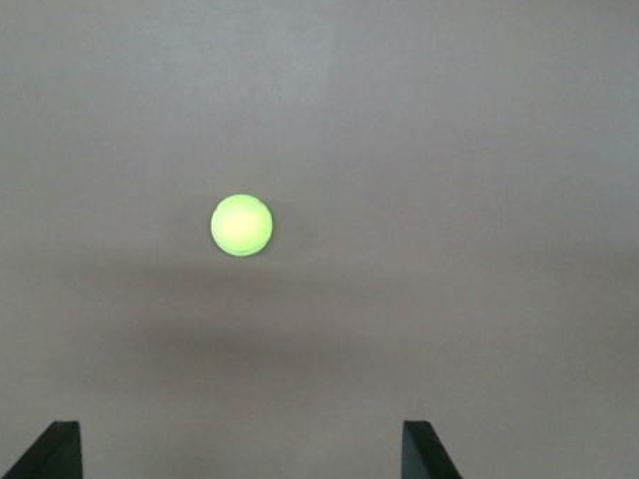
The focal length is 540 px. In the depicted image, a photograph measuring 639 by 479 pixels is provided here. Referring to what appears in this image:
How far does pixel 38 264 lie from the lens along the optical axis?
0.59m

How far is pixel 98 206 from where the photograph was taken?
0.59 m

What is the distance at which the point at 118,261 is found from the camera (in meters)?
0.60

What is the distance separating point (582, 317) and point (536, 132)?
22.9 centimetres

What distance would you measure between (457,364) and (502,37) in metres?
0.38

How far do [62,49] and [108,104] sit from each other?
0.240 ft

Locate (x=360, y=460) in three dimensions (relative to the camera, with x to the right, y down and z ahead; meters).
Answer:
(0.049, 0.271, 0.680)

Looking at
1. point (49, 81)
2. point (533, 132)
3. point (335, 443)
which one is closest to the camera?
point (49, 81)

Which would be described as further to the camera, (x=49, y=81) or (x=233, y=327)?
(x=233, y=327)

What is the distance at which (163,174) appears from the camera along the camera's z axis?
23.13 inches

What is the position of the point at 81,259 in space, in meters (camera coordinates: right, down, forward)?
(-0.269, 0.023, 0.596)

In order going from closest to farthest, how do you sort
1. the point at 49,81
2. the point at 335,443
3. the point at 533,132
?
the point at 49,81
the point at 533,132
the point at 335,443

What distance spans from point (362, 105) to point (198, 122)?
18.0 centimetres

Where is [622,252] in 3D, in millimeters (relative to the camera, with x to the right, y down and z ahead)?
(352, 15, 659)

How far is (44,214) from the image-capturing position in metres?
0.58

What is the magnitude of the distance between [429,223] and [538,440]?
31.2 cm

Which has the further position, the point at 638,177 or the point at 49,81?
the point at 638,177

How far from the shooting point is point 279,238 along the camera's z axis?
2.025 ft

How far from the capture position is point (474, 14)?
586 mm

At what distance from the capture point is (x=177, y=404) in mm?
643

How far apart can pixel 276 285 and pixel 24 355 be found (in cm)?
30.7

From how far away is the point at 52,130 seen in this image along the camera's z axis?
1.852 feet
